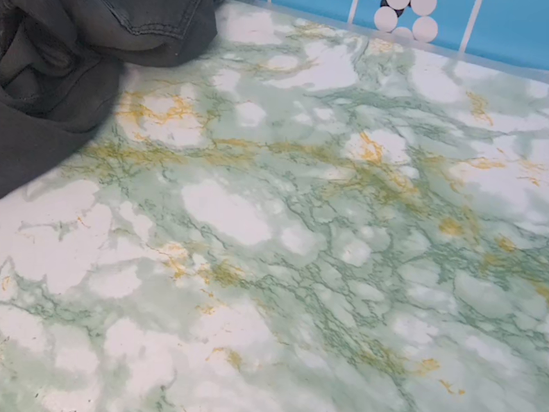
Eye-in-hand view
> I'm wondering how far the black garment located at (x=7, y=137) is from the table located at (x=231, y=311). Round it. Tell me briefly.
23 cm or so.
> what depth is the table located at (x=231, y=311) at
Round it. Answer in a sentence.
I'd say 31 cm.
> Point (x=271, y=411): more than 50 cm from the lens or not? True or false?
false
> Estimate the camera's range to point (x=545, y=183). Round it. Answer in a sentence.
I'd say 37 cm.
> From where this photo was taken, how far away is the black garment located at (x=7, y=137)? Round it. Answer in a sentence.
I'd estimate 37 cm.
